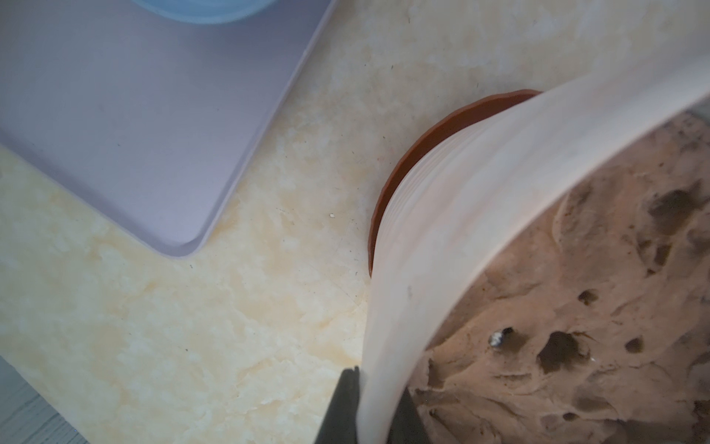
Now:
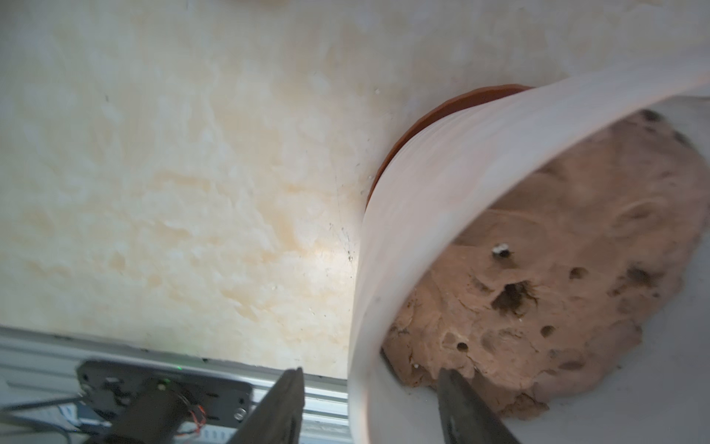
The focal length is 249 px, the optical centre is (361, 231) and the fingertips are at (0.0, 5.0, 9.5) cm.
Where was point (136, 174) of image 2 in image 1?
[227, 383]
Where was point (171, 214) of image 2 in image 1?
[261, 395]
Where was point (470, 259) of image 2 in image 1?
[482, 368]
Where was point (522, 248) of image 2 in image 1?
[514, 324]
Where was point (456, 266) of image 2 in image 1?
[479, 379]
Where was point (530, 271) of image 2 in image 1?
[542, 331]
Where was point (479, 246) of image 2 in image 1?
[477, 358]
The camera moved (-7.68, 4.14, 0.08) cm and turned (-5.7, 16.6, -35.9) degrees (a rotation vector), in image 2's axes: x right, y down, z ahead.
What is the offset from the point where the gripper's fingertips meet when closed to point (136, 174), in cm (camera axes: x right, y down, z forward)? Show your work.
Match in image 1: (227, 383)
Lens distortion: small, but non-square pixels can throw off triangulation
Depth ≈ 22.4 cm
Right of the camera ≈ -20.3 cm
Down from the camera ≈ -4.8 cm
Offset = (right, down, depth) − fingertips = (-20.3, -4.8, 22.4) − (0.0, 5.0, 9.5) = (-20.3, -9.8, 12.9) cm
Between the fingers? no
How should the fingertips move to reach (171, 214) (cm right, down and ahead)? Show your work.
Match in image 1: (261, 395)
Lens distortion: small, but non-square pixels can throw off triangulation
Depth ≈ 23.8 cm
Right of the camera = (x − centre x) × depth ÷ focal length = (171 − 361) × 23.8 ÷ 249 = -18.2 cm
Down from the camera = (y − centre y) × depth ÷ focal length = (214 − 231) × 23.8 ÷ 249 = -1.6 cm
Offset = (right, down, depth) − fingertips = (-18.2, -1.6, 23.8) − (0.0, 5.0, 9.5) = (-18.2, -6.6, 14.3) cm
Between the fingers? no
